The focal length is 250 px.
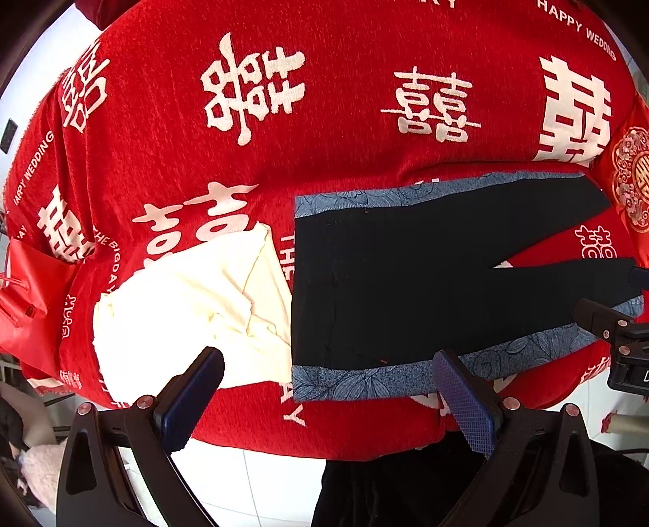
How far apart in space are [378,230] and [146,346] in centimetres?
52.3

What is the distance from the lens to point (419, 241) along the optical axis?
1.272 ft

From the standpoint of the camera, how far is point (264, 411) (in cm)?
34.6

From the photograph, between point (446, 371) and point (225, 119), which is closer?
point (446, 371)

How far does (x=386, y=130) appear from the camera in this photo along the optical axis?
398 mm

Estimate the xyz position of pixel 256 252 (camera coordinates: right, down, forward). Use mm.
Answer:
(-128, -43, 443)

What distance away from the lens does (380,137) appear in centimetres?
40.7

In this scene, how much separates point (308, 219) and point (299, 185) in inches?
4.12

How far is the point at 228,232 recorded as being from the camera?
0.487 m

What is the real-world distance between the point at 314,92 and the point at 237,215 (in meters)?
0.298

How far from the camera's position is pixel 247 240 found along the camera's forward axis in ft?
1.506

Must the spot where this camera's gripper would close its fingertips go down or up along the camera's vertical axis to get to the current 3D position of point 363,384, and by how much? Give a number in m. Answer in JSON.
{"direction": "down", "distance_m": 0.113}

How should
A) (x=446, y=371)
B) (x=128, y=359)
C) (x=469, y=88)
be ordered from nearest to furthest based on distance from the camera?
(x=446, y=371) → (x=469, y=88) → (x=128, y=359)

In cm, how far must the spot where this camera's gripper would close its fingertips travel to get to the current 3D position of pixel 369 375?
22.1

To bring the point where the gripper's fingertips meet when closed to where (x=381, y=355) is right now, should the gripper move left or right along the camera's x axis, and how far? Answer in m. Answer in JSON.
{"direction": "right", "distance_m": 0.076}

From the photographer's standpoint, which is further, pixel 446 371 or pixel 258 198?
pixel 258 198

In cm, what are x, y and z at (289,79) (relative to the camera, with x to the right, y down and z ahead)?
(-6.2, -32.4, 31.6)

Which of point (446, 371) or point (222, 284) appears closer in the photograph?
point (446, 371)

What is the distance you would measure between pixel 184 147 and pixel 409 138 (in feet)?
1.421

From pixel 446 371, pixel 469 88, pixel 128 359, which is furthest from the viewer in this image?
pixel 128 359

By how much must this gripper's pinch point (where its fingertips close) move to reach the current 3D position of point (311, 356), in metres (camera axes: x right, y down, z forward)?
(-0.021, 0.077, 0.205)

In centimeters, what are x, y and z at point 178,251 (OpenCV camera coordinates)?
(-34.2, -5.6, 50.5)

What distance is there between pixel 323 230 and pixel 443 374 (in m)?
0.355

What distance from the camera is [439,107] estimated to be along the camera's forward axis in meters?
0.342

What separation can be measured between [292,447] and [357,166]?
527mm

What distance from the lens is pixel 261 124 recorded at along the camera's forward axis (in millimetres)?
369

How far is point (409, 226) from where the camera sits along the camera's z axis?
40.4 cm
